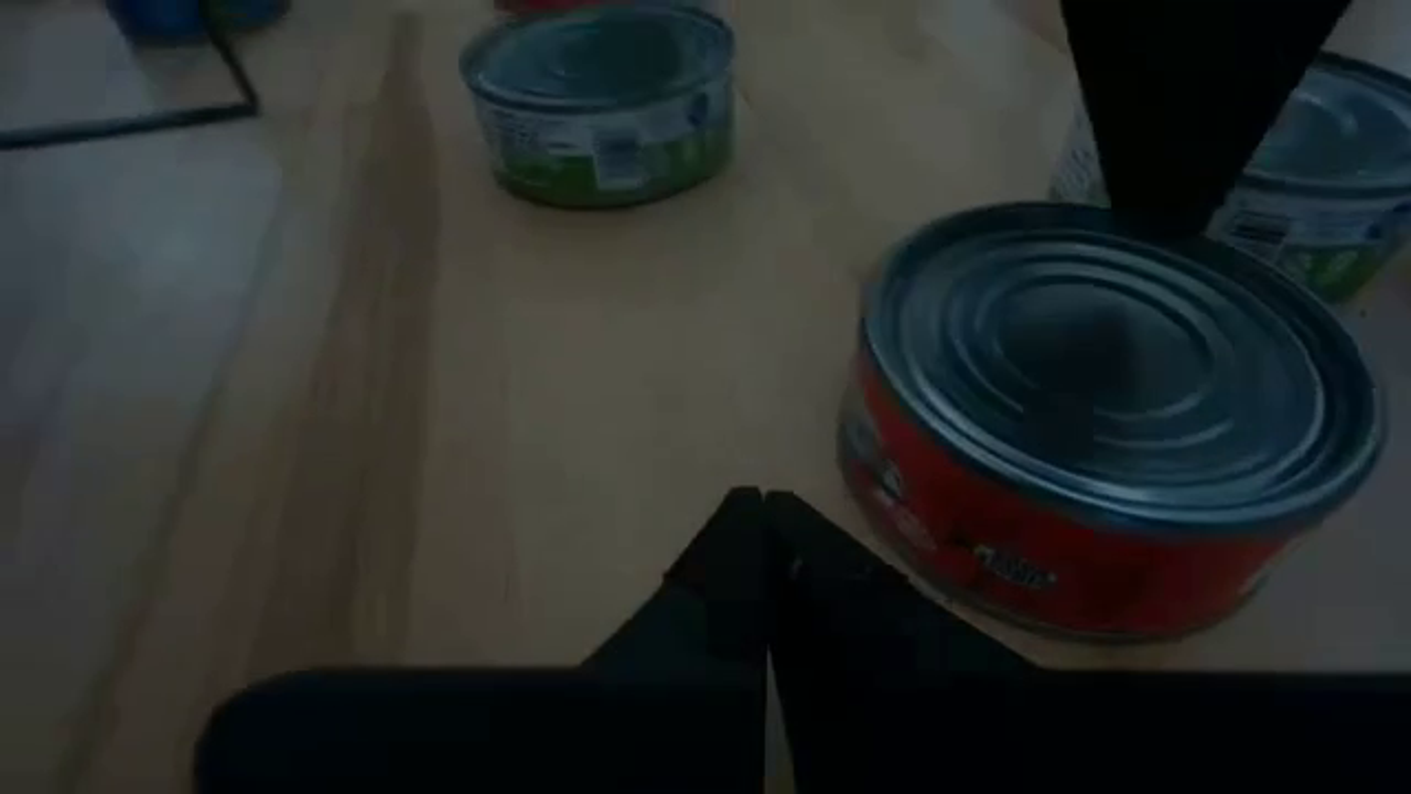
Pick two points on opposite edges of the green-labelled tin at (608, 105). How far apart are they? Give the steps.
True size ≈ 7.4 cm
Edges: (477, 105), (730, 105)
Apparent size = 730 − 477 = 253 px
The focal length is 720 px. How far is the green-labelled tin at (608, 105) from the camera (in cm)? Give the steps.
Distance from the camera = focal length × true size ÷ apparent size = 720 × 7.4 ÷ 253 = 21.1 cm
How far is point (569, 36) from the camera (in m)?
0.23
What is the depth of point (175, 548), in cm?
13.8
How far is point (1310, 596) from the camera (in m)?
0.12
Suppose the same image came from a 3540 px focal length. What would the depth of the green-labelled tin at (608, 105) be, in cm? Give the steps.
Distance from the camera = focal length × true size ÷ apparent size = 3540 × 7.4 ÷ 253 = 103.5 cm
